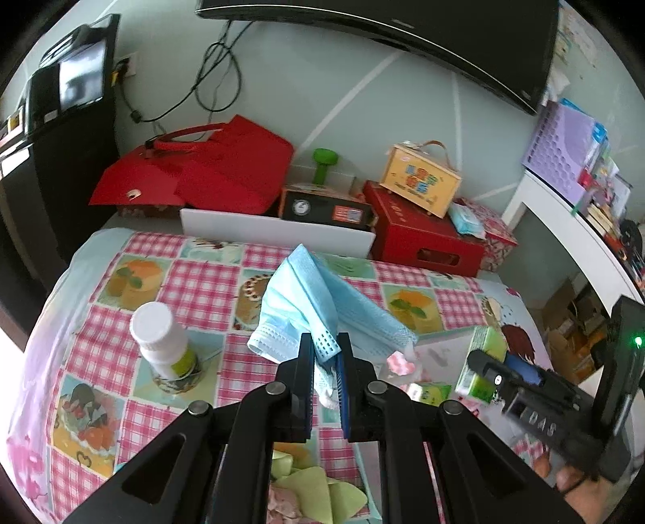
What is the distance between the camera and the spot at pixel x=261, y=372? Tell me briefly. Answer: Maybe 0.294 metres.
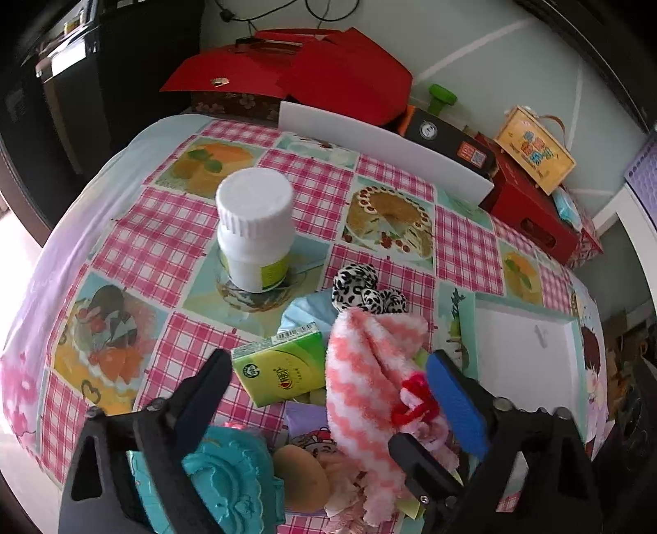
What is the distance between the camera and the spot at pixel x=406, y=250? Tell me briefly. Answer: Maybe 0.281 metres.
